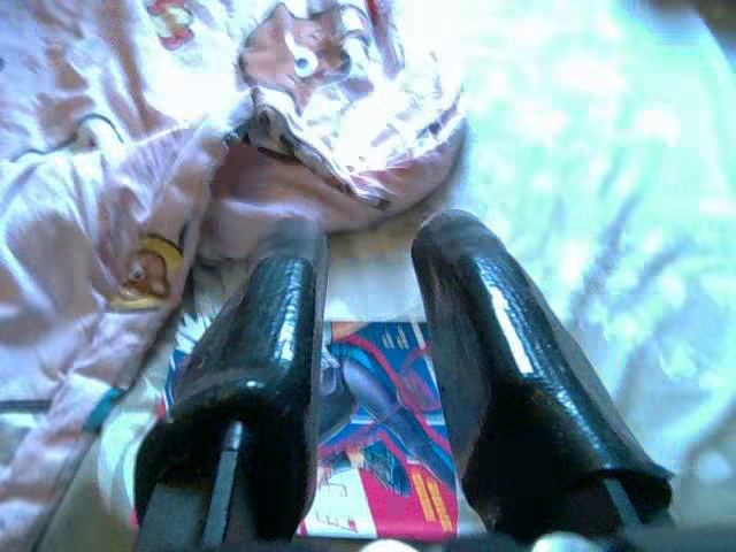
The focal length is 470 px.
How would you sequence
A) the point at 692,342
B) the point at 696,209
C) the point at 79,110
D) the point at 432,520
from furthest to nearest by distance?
the point at 79,110 → the point at 696,209 → the point at 692,342 → the point at 432,520

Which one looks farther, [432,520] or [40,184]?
[40,184]

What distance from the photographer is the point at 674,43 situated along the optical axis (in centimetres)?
56.0

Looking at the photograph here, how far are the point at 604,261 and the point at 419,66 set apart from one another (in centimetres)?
27.8

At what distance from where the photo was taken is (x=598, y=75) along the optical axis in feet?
1.752

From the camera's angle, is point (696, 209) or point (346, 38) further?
point (346, 38)

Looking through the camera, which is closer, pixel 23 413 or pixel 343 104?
pixel 23 413

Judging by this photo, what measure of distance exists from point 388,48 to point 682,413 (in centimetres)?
45.6

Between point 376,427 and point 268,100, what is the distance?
266 mm

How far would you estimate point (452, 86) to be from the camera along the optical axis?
1.505 feet

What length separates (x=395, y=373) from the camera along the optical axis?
0.334 m

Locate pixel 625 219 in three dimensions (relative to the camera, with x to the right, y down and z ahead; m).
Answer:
(0.238, -0.049, 0.416)

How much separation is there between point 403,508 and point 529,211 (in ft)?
0.916

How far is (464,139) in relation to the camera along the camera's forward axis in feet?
1.568

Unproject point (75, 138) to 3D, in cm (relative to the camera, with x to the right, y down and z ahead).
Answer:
(-29.7, -13.8, 47.1)

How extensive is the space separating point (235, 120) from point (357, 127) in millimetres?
145

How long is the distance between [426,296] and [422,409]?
0.249 metres

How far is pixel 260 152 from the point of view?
385mm

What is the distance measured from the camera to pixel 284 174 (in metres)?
0.387

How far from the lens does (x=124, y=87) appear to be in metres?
0.512

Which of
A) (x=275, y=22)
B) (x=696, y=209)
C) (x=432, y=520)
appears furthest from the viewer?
(x=275, y=22)

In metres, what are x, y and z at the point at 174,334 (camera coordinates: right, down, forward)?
(-0.150, 0.048, 0.362)

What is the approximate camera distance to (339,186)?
1.273ft
